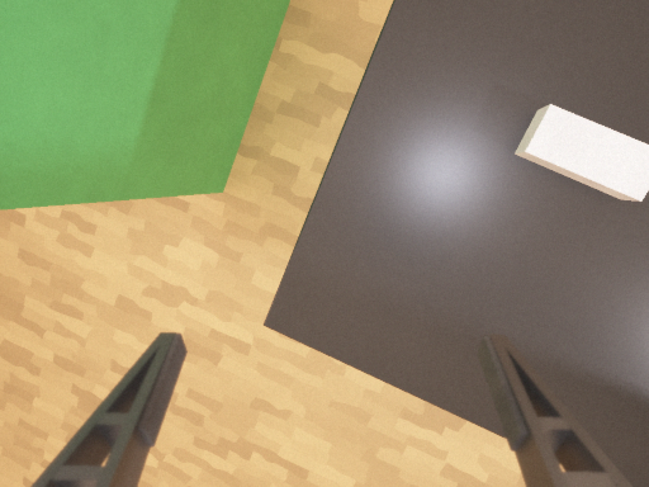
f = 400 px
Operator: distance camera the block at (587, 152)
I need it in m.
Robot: 0.307 m
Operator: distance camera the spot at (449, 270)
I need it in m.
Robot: 0.366 m
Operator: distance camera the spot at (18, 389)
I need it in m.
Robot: 1.227 m
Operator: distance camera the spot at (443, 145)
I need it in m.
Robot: 0.350 m
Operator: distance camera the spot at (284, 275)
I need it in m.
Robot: 0.392 m
